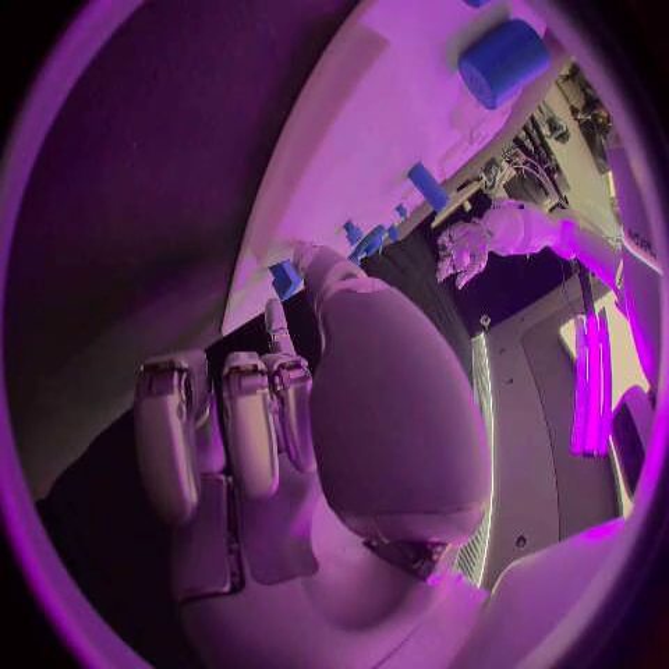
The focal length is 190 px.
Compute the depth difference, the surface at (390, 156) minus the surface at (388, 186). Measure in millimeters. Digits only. -37
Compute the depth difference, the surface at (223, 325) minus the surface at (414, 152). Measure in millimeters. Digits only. 71
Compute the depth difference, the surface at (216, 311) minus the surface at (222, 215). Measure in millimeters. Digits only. 67
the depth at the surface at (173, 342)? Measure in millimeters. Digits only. 123
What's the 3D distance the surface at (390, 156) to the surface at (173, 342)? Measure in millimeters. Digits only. 191
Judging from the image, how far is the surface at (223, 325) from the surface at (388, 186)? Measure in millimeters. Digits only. 184
